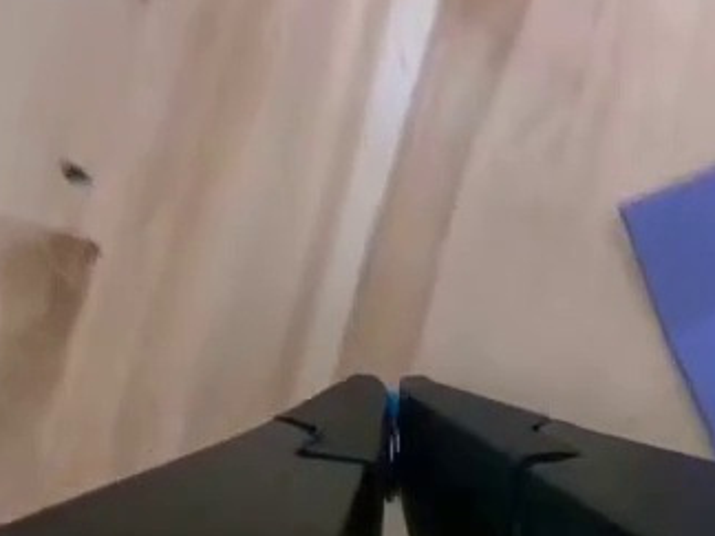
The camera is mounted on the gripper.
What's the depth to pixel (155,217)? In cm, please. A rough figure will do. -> 13cm
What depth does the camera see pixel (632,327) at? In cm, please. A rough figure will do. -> 13cm
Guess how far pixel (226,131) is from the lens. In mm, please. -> 132mm
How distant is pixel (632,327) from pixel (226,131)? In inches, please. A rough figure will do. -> 3in
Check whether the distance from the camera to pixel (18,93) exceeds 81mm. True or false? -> True
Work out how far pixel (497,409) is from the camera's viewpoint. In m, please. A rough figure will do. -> 0.08m
